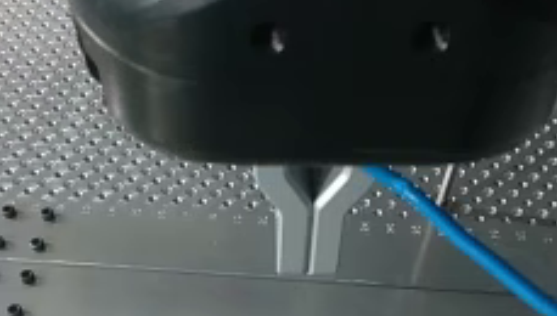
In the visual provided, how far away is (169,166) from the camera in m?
0.614

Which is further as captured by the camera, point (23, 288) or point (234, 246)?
point (234, 246)

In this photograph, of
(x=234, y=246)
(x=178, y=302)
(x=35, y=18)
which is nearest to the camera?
(x=178, y=302)

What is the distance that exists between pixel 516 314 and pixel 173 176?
28.5 centimetres

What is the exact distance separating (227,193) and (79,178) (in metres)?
0.122

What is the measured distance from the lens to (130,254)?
545mm

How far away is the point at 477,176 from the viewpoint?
620 millimetres

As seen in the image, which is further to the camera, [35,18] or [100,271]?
[35,18]

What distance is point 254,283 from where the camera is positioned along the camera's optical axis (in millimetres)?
533

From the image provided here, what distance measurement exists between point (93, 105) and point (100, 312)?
0.731 ft

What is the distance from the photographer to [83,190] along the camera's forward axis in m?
0.589

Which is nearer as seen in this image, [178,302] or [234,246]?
[178,302]

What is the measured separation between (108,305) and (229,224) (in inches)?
4.48

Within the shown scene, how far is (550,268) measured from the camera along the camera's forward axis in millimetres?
555

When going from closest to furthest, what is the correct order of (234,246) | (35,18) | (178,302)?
(178,302) → (234,246) → (35,18)

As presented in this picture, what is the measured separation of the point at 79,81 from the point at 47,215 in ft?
0.543

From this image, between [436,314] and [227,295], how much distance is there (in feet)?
0.490

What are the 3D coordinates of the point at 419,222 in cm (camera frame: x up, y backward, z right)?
(-5.1, -58.1, 11.1)

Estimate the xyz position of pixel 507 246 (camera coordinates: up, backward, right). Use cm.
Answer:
(-6.8, -56.8, 17.4)

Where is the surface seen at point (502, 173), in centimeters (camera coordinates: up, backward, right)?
(-1.4, -62.3, 18.6)

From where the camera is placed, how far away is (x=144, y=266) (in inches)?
21.20

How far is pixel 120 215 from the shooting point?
1.878 ft

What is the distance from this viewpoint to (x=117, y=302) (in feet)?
1.687
